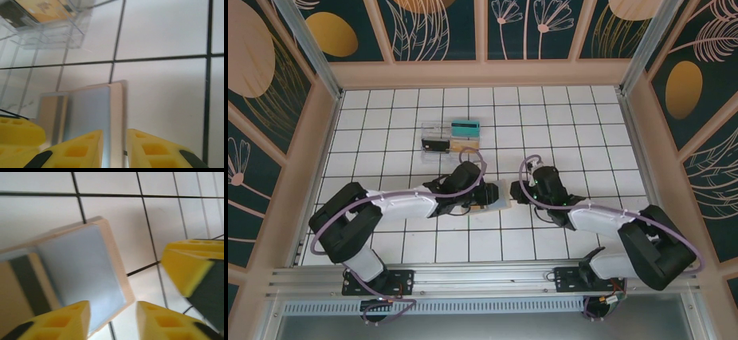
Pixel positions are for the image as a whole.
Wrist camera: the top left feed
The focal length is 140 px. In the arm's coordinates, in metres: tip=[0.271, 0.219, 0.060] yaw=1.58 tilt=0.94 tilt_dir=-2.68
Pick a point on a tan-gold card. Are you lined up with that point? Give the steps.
Tan-gold card: at (44, 7)
Going straight down, the gripper lands at: (142, 135)
Gap right in the image ≈ -0.115 m
Gap up in the image ≈ 0.184 m
Image right, in the arm's axes = (cos(yaw), sin(yaw)) = (cos(1.58), sin(1.58)) = (-0.009, 1.000)
Image up, in the arm's axes = (-sin(yaw), cos(yaw)) = (-1.000, -0.009)
Move = gap right × image right + gap up × image up = -0.115 × (-0.009, 1.000) + 0.184 × (-1.000, -0.009) = (-0.183, -0.117) m
Target = tip + move = (0.271, 0.219) + (-0.183, -0.117) = (0.088, 0.102) m
Distance to move = √((-0.183)² + (-0.117)²) = 0.217 m
Lined up (within 0.02 m)? 0.217 ≥ 0.02, so no
